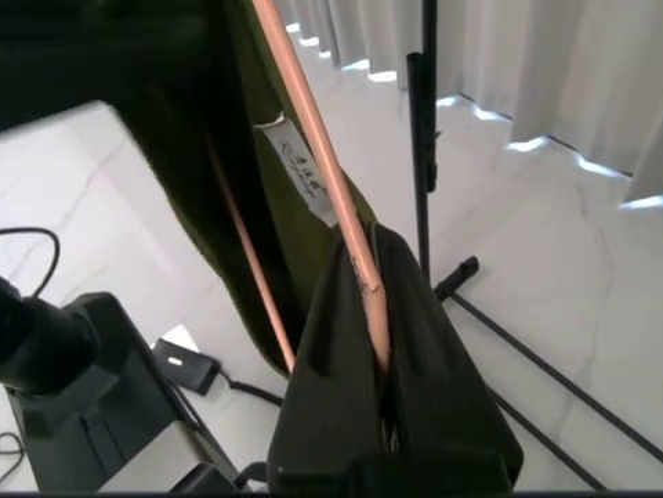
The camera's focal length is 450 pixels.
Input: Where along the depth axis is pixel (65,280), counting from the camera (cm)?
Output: 155.0
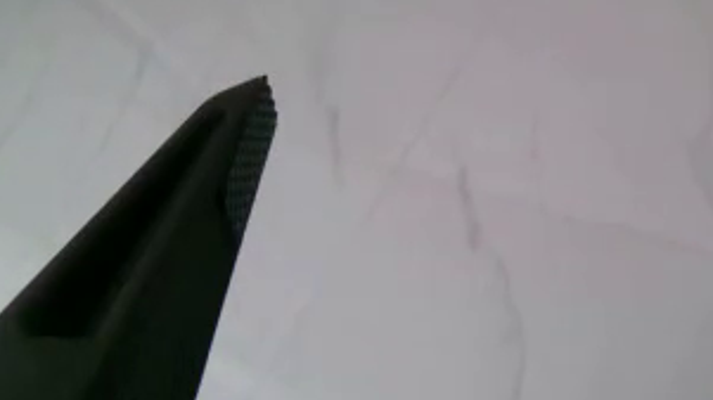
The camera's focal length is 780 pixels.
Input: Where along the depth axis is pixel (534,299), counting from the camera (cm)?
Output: 118.0
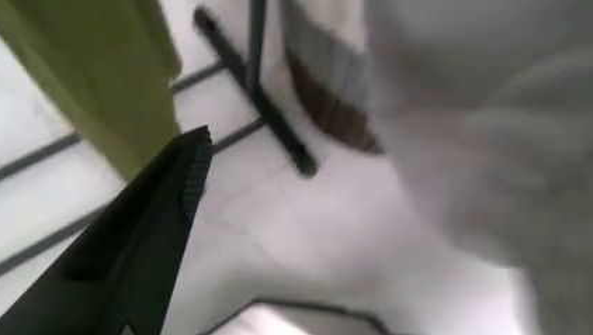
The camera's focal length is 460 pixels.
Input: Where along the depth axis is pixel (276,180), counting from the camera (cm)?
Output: 87.2
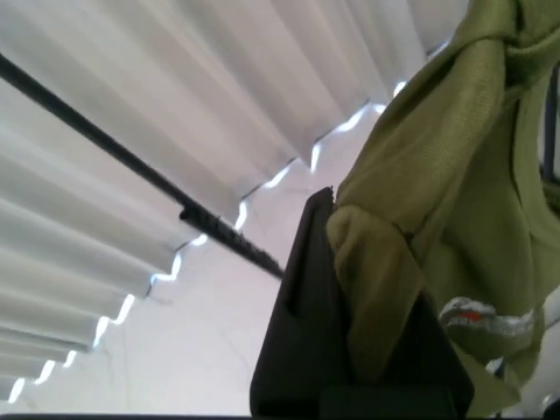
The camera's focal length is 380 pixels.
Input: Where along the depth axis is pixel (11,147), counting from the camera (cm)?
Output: 120.5
